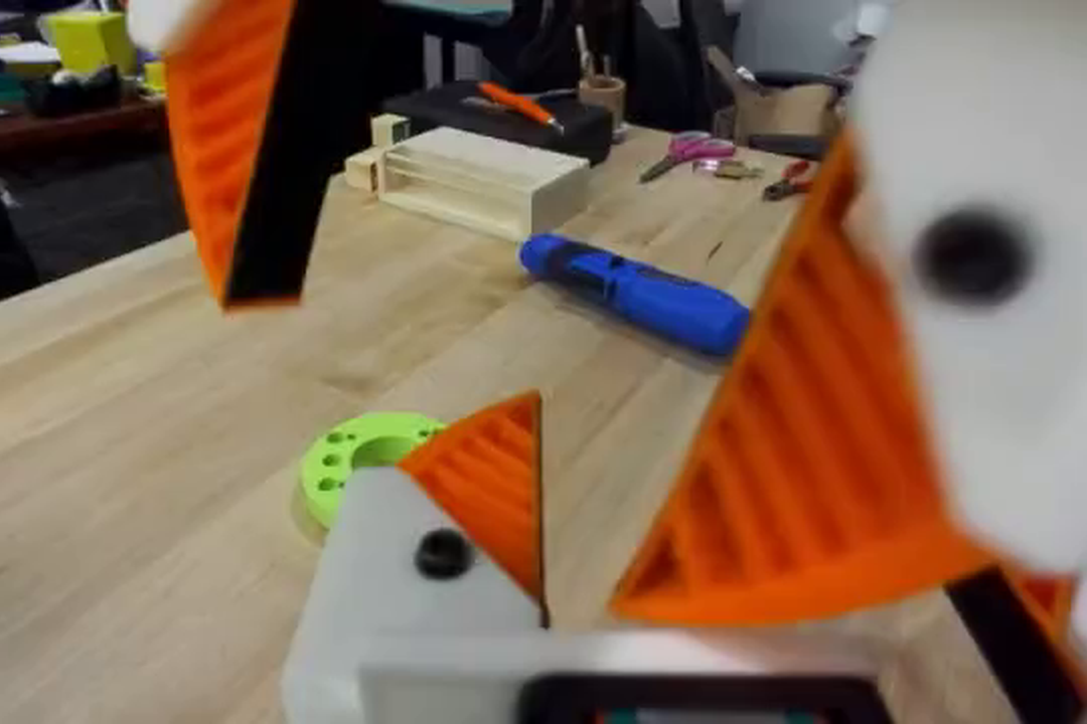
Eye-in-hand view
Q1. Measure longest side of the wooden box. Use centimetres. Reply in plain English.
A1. 23.7 cm.

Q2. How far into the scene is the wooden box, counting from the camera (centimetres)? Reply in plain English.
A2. Depth: 69.4 cm.

